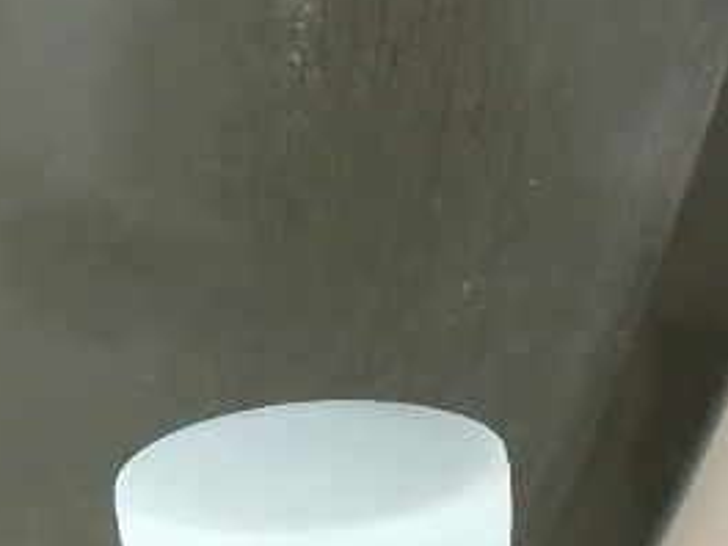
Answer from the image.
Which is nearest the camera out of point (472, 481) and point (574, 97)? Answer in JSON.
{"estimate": "point (472, 481)"}
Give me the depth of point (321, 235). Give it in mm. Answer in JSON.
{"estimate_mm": 230}
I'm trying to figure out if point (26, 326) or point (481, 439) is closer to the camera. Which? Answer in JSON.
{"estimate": "point (481, 439)"}
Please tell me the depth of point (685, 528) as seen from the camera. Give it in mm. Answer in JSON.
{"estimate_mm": 264}
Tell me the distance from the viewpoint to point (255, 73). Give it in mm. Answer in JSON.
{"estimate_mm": 216}
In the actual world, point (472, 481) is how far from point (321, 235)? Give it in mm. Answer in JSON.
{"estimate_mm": 112}
